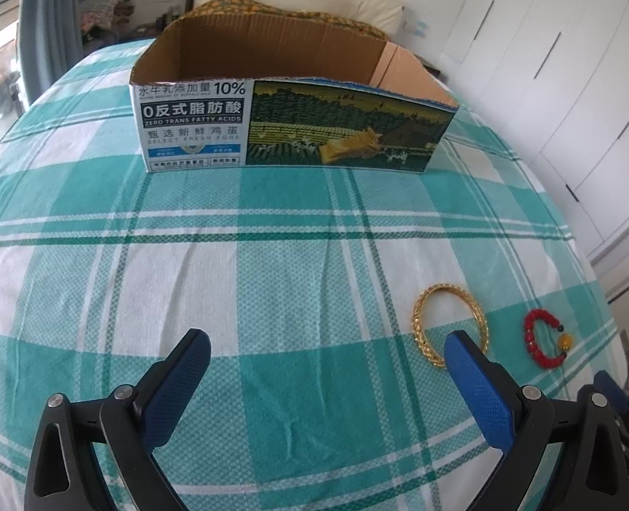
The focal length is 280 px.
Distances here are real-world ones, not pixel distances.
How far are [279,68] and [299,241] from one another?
0.895ft

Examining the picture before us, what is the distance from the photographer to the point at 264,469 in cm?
10.7

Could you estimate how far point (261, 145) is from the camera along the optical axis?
0.207 metres

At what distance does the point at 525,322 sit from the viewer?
19.2 cm

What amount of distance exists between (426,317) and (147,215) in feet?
0.682

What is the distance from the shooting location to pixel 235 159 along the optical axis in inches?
8.34

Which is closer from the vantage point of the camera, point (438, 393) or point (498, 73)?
point (438, 393)

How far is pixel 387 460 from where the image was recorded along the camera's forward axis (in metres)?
0.120

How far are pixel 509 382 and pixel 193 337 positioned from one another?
11.3cm

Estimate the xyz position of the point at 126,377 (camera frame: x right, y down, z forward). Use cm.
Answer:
(-10.1, 6.5, 11.5)

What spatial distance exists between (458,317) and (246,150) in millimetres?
206

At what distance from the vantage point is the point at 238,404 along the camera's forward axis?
125 mm

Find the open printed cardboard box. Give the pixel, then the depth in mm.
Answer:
(283, 123), 193 mm

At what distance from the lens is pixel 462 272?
210 mm

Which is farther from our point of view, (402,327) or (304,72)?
(304,72)

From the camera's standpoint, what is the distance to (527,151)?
1488 millimetres

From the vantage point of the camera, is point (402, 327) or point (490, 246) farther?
point (490, 246)

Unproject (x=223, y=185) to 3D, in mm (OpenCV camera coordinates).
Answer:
(-71, -54, 204)
